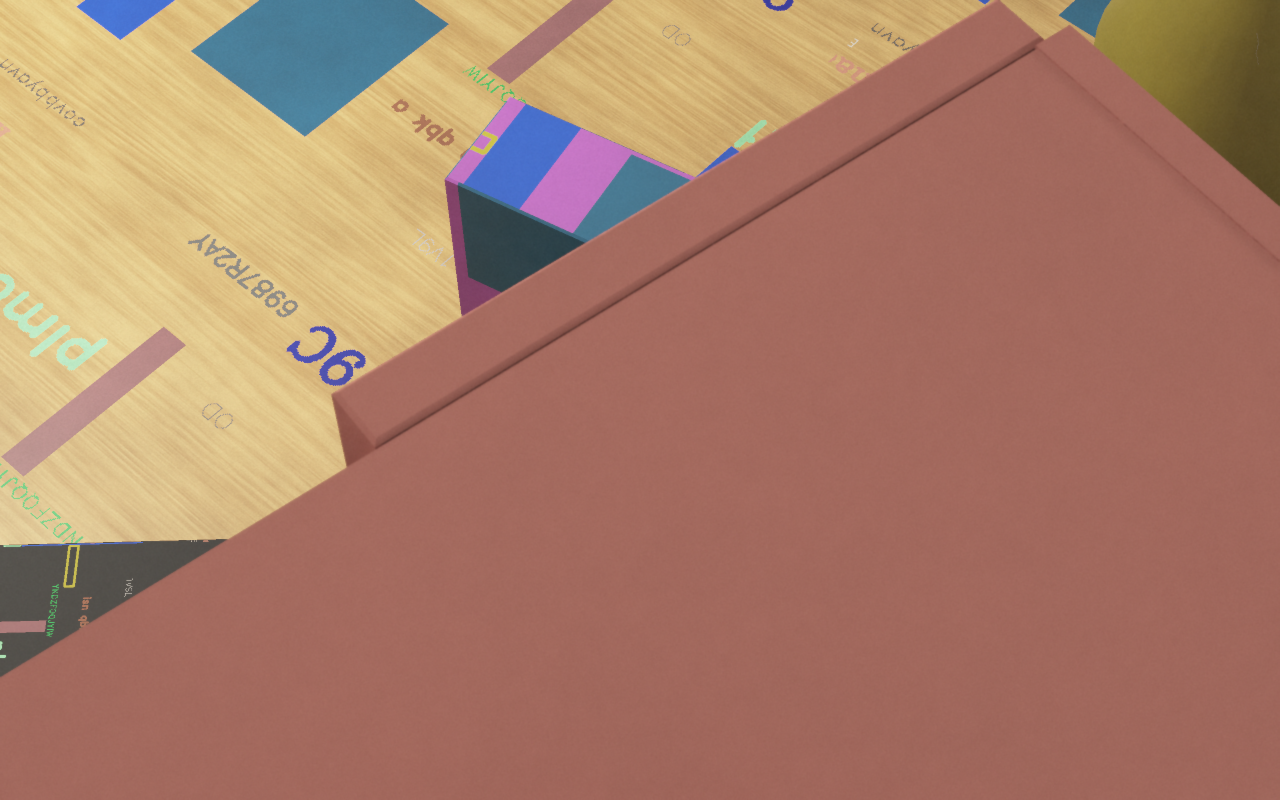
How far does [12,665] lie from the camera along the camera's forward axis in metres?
0.791

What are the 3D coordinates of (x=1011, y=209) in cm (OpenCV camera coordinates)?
(6.8, -3.5, 43.7)

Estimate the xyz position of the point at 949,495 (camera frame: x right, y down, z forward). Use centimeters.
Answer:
(5.2, 1.6, 40.3)

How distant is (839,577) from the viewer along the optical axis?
39.5 centimetres

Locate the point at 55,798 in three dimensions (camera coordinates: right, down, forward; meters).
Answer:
(-0.091, 0.062, 0.374)

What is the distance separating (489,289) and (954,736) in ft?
1.402

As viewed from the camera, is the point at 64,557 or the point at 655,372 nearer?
the point at 655,372

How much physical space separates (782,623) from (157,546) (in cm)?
46.6

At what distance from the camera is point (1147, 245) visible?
432 mm

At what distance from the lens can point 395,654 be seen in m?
0.388

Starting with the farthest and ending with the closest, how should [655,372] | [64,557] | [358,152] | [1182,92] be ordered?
1. [358,152]
2. [64,557]
3. [1182,92]
4. [655,372]

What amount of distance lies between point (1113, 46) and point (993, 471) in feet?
1.066

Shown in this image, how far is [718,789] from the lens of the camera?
0.374m

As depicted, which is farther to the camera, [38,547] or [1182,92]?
[38,547]

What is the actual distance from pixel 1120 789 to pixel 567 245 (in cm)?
39.4

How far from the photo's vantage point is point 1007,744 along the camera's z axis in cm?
37.7

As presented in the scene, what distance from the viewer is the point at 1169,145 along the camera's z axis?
44.5cm

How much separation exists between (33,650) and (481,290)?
0.626ft

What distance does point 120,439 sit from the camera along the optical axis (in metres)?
0.914

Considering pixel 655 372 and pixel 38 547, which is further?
pixel 38 547

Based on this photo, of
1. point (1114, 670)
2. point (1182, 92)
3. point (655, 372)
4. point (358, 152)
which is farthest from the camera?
point (358, 152)

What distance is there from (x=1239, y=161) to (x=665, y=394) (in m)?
0.320

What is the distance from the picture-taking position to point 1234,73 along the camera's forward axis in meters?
0.669
